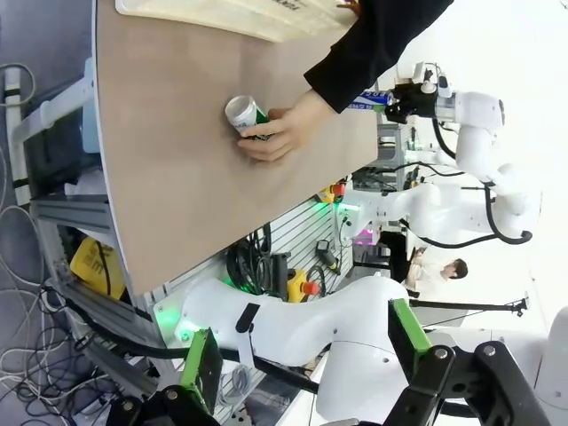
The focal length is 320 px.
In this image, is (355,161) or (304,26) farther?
(355,161)

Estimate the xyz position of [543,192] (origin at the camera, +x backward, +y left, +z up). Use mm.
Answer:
(-3337, -3498, 352)

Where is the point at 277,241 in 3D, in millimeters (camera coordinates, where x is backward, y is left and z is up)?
(-899, 22, -66)

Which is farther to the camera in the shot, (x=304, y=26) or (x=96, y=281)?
(x=96, y=281)

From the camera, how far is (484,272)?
13.068 feet

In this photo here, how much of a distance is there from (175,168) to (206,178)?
64 millimetres

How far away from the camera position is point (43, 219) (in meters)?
0.790

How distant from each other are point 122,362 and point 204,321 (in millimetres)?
631

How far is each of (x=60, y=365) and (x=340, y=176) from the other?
1254 mm

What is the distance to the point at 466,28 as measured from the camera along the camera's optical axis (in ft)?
10.874

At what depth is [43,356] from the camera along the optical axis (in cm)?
88.5

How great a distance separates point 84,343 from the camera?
1.011 m

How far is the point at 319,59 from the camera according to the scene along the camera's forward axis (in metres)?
0.766

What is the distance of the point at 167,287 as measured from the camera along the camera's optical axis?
542 mm

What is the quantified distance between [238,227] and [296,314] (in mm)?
174

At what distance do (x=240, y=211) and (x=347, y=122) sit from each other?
584mm

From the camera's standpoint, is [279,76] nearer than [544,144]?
Yes

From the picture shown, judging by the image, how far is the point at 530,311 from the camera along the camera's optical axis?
9.640 ft

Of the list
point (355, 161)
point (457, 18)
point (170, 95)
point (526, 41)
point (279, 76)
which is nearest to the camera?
point (170, 95)

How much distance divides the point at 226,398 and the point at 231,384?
4.0 centimetres

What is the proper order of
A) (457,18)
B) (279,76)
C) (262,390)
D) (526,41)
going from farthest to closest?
(457,18), (526,41), (262,390), (279,76)

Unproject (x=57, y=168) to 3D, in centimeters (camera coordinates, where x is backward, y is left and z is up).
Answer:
(-83.9, 72.9, 16.0)

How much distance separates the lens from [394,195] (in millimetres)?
1182
